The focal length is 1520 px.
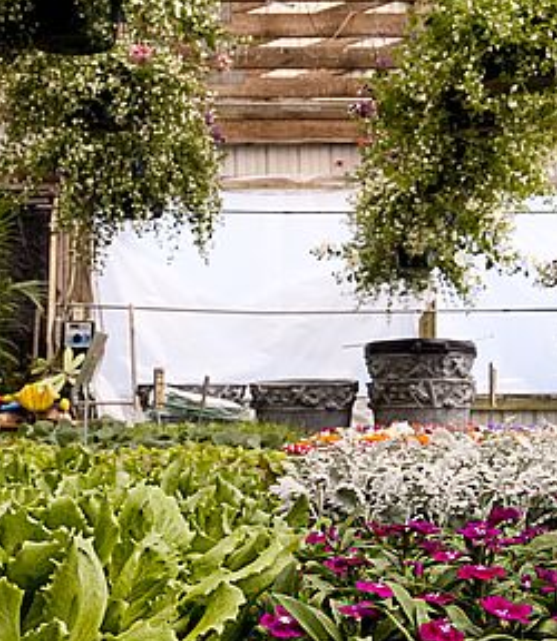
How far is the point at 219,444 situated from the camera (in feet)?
16.7

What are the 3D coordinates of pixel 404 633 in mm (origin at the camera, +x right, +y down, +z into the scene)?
(124, 308, 1512)

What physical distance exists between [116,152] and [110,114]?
0.34 metres

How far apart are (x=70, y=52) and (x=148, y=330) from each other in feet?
29.9

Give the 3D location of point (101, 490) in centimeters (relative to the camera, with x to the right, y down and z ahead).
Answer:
(-25, 24, 219)

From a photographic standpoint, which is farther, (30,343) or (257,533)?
(30,343)

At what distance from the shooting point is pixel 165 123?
21.2 feet

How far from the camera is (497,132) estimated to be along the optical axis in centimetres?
548

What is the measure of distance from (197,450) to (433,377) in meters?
2.52

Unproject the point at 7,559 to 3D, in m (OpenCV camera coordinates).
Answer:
(-0.27, 0.24, 1.55)

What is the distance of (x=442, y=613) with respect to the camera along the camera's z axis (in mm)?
1572

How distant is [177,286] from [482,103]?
860cm

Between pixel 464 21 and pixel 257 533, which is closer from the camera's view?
pixel 257 533

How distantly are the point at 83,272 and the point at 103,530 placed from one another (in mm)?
11326

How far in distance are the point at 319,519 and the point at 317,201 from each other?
11.6 m

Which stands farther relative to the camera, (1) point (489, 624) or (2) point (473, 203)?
(2) point (473, 203)

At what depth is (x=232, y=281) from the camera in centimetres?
1366

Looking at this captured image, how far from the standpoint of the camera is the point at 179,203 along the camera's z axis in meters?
7.21

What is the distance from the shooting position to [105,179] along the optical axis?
22.4ft

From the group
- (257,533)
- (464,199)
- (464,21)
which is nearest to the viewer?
(257,533)

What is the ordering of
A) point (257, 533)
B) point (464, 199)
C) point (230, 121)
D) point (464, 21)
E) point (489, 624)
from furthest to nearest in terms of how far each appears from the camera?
1. point (230, 121)
2. point (464, 199)
3. point (464, 21)
4. point (257, 533)
5. point (489, 624)

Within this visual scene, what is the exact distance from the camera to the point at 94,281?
1358 cm

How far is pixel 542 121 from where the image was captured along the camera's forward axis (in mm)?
5280
